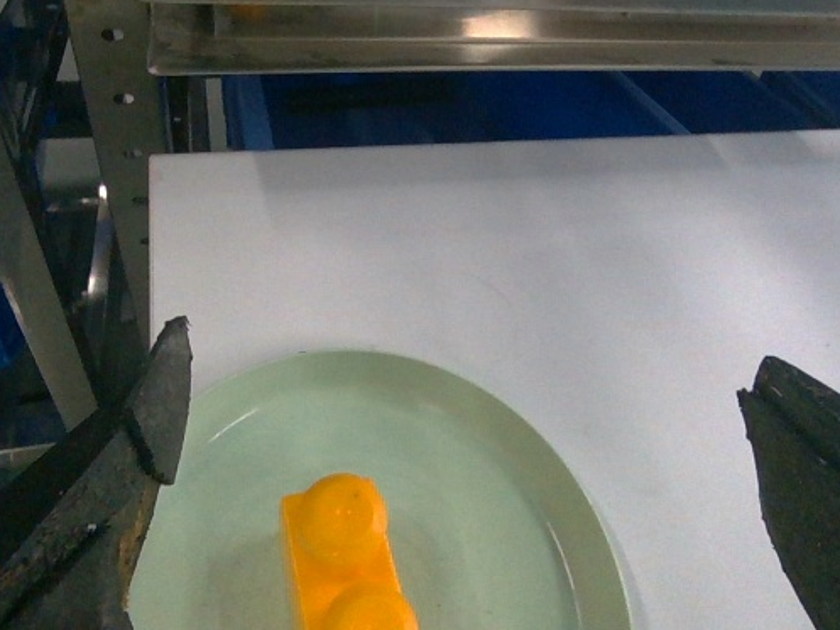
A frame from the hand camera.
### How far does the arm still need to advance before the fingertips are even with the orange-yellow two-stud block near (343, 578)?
around 4.2 cm

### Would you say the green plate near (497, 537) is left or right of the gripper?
right

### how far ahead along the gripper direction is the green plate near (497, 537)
around 8.9 cm

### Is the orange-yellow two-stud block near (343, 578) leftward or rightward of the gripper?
left

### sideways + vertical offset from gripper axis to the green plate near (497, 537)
2.6 cm right and 15.7 cm down

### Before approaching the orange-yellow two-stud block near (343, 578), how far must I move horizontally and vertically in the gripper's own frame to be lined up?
2.6 cm left and 10.9 cm down

